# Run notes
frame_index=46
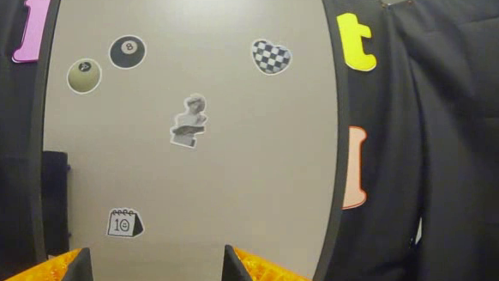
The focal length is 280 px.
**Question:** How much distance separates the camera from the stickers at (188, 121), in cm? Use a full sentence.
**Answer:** Seen from the camera, the stickers at (188, 121) lie at a depth of 28.8 cm.

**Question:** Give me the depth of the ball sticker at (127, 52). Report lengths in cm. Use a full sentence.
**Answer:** Looking through the camera, the ball sticker at (127, 52) is about 27.2 cm away.

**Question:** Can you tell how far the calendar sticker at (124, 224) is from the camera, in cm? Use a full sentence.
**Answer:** From where the picture was taken, the calendar sticker at (124, 224) is about 27.1 cm away.

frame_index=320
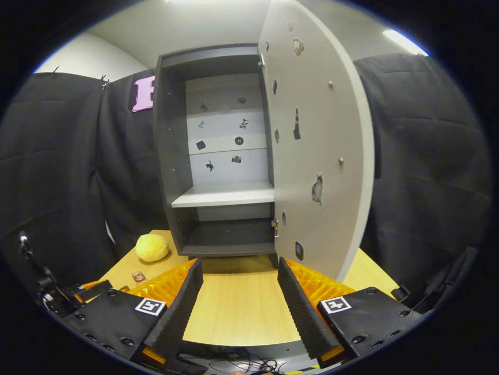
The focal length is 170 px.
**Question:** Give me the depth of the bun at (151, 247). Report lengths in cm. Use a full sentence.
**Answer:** Looking through the camera, the bun at (151, 247) is about 59.0 cm away.

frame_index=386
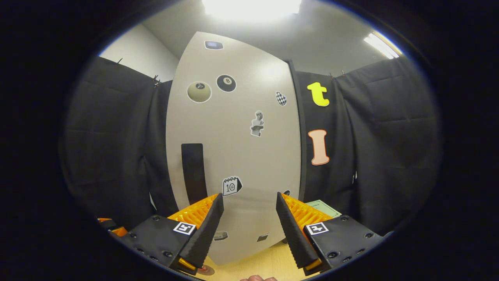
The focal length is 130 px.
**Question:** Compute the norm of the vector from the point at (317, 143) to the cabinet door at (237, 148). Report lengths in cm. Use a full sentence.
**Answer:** The real-world distance between the point at (317, 143) and the cabinet door at (237, 148) is approximately 84.8 cm.

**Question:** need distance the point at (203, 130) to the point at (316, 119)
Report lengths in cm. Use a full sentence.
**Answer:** A straight line from the point at (203, 130) to the point at (316, 119) would be 95.6 cm long.

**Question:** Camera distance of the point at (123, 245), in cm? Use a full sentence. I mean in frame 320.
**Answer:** Seen from the camera, the point at (123, 245) lies at a depth of 72.4 cm.

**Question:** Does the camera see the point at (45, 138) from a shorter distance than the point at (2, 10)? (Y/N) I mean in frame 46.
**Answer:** Y

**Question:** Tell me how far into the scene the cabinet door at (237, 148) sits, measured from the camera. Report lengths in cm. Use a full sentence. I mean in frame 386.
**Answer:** From the look of it, the cabinet door at (237, 148) is 23.1 cm from the camera.

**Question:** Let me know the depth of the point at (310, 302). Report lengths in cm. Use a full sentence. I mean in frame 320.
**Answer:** The distance between the lens and the point at (310, 302) is 7.3 cm.

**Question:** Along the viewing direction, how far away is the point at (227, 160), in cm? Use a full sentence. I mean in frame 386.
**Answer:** The distance from the camera to the point at (227, 160) comes out to 21.6 cm.

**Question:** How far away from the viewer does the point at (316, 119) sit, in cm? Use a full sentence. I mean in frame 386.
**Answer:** The point at (316, 119) sits 89.4 cm from the camera.

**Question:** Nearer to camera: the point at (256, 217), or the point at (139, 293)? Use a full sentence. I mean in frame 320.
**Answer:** Between the point at (256, 217) and the point at (139, 293), the lens is nearest to the point at (139, 293).

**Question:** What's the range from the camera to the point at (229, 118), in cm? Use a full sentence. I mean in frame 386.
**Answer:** The scene depth at the point at (229, 118) is 22.2 cm.

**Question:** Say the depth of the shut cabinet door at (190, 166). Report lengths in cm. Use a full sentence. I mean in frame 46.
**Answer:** From where the picture was taken, the shut cabinet door at (190, 166) is about 28.9 cm away.

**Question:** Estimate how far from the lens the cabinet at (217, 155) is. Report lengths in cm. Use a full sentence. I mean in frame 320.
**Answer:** The distance from the camera to the cabinet at (217, 155) is 71.9 cm.

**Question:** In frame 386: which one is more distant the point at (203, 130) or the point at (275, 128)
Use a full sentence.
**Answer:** Between the point at (275, 128) and the point at (203, 130), the one that lies farther from the camera is the point at (275, 128).

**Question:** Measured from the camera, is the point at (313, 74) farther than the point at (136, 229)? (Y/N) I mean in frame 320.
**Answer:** N

